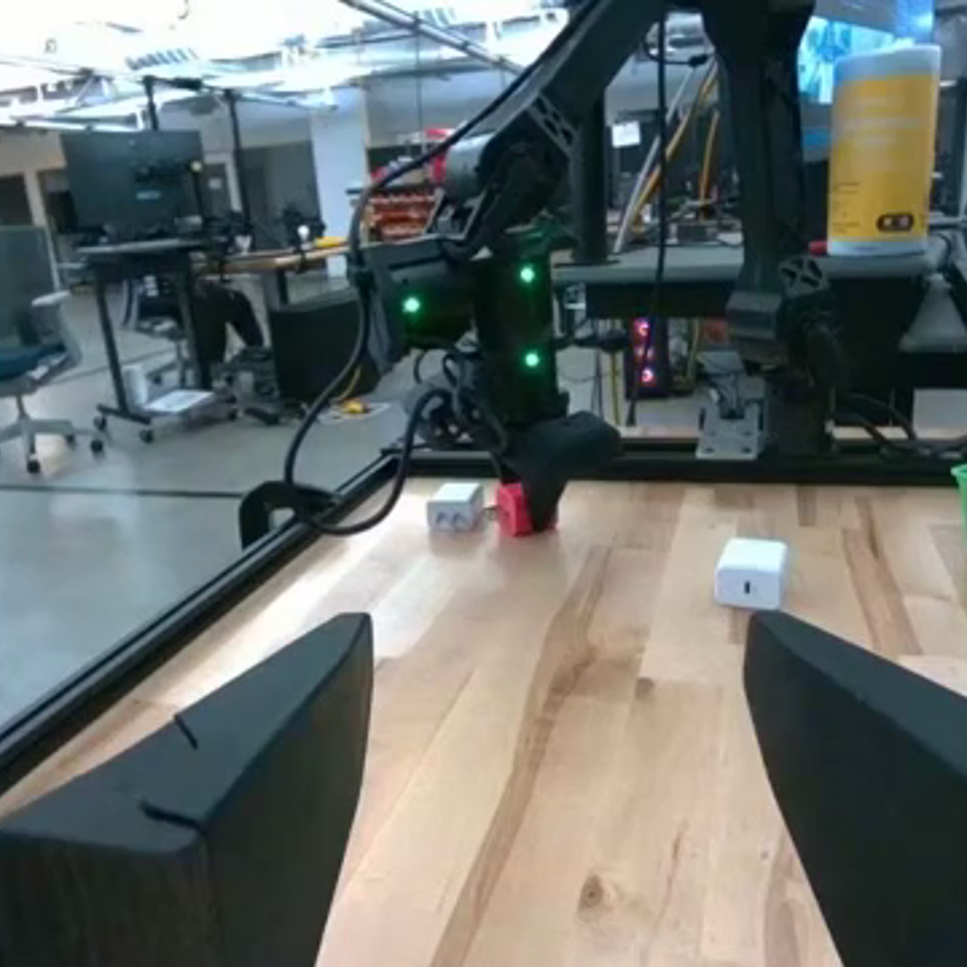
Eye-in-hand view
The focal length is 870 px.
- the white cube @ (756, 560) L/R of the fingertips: right
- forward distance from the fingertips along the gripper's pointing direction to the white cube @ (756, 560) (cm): 38
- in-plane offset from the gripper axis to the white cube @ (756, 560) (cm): 15 right and 16 down
